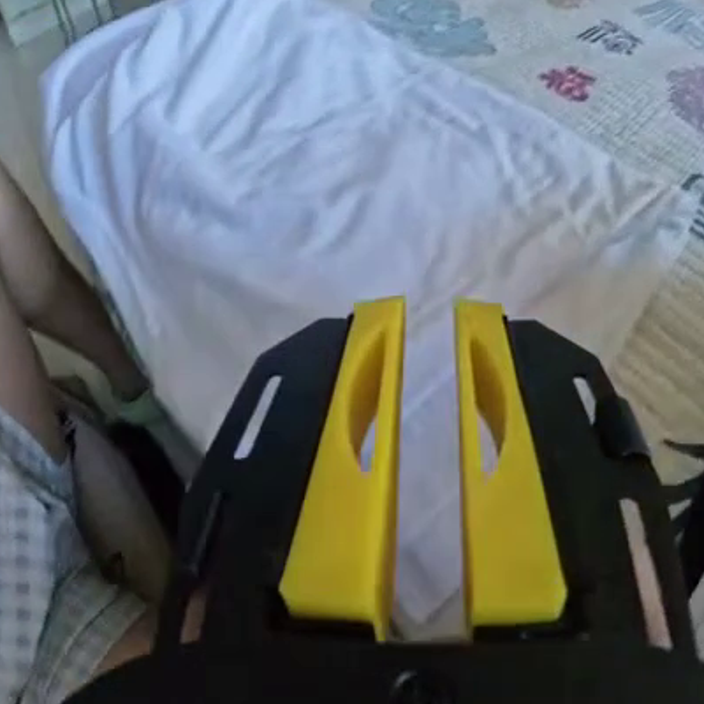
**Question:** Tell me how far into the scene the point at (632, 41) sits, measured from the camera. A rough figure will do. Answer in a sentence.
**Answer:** The camera sees the point at (632, 41) at a depth of 38 cm.

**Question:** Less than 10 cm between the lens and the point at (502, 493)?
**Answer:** yes

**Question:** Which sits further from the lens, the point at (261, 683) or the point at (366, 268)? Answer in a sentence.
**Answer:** Comparing how far the point at (366, 268) and the point at (261, 683) are from the camera, the farther is the point at (366, 268).

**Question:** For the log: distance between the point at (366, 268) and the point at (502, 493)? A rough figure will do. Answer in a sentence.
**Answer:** The real-world distance between the point at (366, 268) and the point at (502, 493) is approximately 22 cm.

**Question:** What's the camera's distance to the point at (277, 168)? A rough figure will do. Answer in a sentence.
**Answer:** The camera is separated from the point at (277, 168) by 31 cm.

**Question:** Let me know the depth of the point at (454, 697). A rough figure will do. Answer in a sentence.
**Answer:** In camera coordinates, the point at (454, 697) has a depth of 5 cm.

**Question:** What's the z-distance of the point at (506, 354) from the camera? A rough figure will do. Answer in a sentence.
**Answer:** The distance from the camera to the point at (506, 354) is 9 cm.

